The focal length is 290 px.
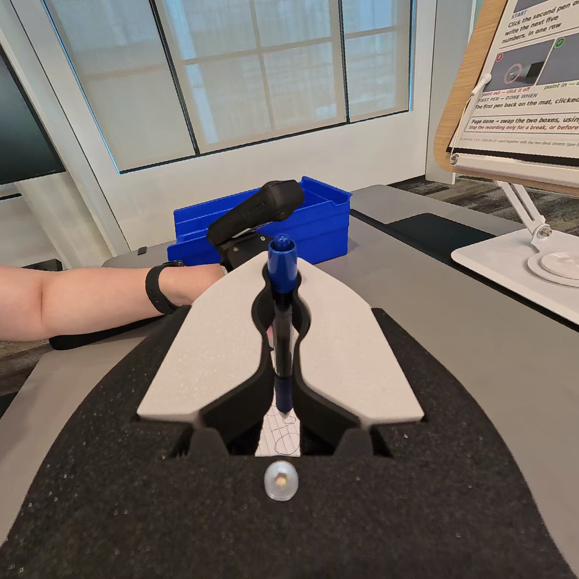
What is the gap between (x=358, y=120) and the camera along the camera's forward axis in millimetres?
2932

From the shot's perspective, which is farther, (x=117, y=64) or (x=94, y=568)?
(x=117, y=64)

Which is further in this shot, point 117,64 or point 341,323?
point 117,64

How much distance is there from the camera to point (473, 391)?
246 millimetres

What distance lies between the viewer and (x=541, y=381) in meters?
0.243

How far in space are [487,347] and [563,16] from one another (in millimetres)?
310

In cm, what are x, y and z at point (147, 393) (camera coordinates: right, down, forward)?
(-3.3, 2.4, 6.6)

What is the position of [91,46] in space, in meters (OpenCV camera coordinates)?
(-1.498, -1.839, 2.079)

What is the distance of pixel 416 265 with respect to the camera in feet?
1.392

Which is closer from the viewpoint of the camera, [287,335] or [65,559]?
[65,559]

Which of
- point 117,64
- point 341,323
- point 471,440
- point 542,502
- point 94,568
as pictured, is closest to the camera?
point 94,568

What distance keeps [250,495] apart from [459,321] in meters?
0.328

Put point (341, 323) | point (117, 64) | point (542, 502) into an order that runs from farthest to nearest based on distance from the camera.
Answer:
point (117, 64) → point (542, 502) → point (341, 323)

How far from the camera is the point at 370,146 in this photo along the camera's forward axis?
3.020m

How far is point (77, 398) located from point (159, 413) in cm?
34.0

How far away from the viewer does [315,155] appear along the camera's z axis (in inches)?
113.89

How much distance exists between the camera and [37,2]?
1.862m

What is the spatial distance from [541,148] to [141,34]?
296.4 centimetres

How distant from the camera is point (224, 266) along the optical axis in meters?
0.312

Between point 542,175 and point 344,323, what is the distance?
0.297 meters

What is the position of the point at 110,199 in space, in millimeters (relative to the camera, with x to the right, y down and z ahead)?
(-1609, -815, 2513)

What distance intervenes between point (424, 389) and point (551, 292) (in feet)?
1.187

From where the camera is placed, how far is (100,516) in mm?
44
